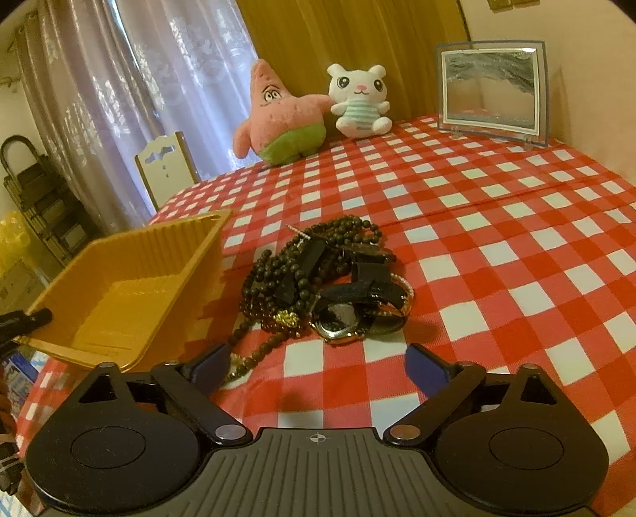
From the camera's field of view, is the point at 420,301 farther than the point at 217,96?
No

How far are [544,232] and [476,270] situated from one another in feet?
0.286

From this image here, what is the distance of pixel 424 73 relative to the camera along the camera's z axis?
549 mm

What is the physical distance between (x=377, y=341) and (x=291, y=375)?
0.060 metres

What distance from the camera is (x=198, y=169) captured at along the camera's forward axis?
5.001 ft

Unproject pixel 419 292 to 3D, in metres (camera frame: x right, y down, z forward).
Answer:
(0.075, 0.013, 0.208)

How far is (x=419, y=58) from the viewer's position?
1.727ft

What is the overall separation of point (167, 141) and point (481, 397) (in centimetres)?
174.3

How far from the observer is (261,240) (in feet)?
1.179

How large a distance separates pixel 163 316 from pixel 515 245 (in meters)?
0.282

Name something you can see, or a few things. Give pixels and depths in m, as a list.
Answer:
- yellow plastic tray (131, 286): 0.364 m
- red-and-white checked tablecloth (497, 247): 0.214 m
- pink starfish plush (282, 119): 0.528 m
- white bunny plush (360, 103): 0.526 m

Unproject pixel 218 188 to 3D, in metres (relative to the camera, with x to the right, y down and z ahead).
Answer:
(-0.222, -0.193, 0.625)

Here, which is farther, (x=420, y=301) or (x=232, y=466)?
(x=420, y=301)

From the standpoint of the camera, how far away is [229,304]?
27.8 centimetres

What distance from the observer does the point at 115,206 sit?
168.6 cm

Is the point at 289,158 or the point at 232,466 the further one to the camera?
the point at 289,158

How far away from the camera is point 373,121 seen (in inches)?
21.30

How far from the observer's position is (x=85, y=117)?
4.134 feet
